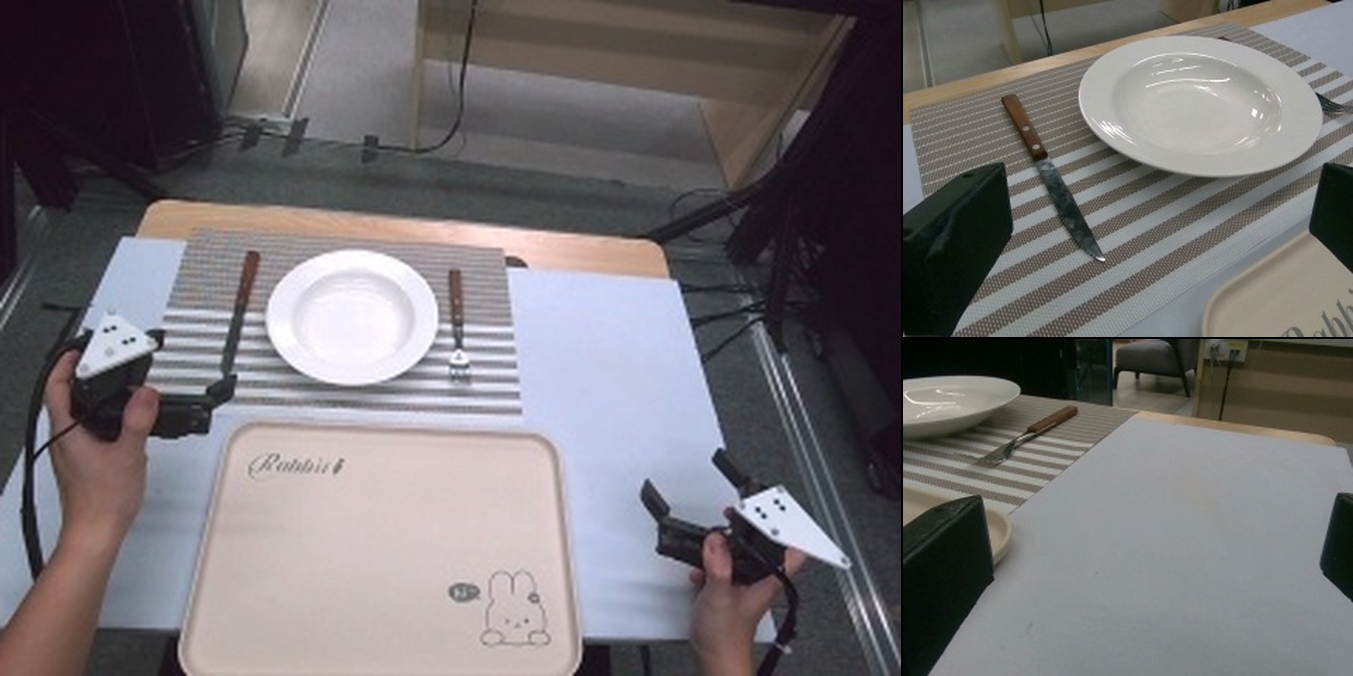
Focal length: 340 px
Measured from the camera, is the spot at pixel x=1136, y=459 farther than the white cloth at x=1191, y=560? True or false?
True
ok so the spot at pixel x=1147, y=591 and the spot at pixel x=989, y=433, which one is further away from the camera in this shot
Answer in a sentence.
The spot at pixel x=989, y=433, it's more distant.
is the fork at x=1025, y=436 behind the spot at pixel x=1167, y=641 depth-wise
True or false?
True
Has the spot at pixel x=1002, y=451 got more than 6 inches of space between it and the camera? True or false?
True
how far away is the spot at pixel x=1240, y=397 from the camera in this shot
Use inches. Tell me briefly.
About 56.4 inches from the camera.
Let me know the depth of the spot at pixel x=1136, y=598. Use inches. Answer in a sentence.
The depth is 7.2 inches.
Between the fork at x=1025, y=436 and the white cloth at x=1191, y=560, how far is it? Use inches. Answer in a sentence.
They're about 10.1 inches apart.
